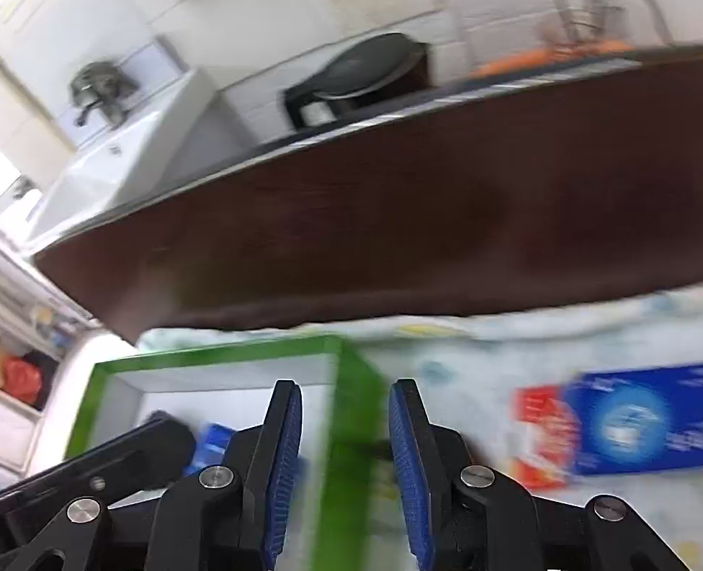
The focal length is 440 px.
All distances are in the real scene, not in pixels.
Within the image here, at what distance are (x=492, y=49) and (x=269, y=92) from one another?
1.329 ft

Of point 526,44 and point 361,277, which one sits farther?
point 526,44

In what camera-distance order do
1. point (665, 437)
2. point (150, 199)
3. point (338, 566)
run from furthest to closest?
point (150, 199) → point (338, 566) → point (665, 437)

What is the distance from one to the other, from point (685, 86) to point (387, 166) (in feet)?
0.44

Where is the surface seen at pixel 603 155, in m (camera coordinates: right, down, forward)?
(0.106, -0.054, 0.159)

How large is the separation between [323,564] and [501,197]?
19.9 cm

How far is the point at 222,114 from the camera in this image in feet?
2.54

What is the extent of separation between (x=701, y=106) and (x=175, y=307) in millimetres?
379

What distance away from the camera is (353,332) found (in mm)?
289

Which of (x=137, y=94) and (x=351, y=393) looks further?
(x=137, y=94)

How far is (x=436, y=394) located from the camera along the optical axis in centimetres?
27.6

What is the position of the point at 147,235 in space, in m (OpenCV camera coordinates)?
(-0.137, -0.034, 0.275)

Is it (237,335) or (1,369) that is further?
(1,369)

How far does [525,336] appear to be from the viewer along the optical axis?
0.816 ft

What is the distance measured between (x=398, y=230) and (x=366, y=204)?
23 millimetres

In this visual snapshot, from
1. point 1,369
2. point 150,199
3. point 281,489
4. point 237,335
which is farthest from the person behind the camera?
point 1,369

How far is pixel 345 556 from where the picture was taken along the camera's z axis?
0.21 m

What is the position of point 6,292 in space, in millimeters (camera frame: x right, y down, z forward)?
(-1704, 43, 1718)

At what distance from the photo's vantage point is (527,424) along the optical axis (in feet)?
0.72

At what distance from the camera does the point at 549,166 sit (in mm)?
172

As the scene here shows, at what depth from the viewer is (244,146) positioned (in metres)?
0.82

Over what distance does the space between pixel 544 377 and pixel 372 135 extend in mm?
173

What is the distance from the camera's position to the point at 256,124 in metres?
0.82
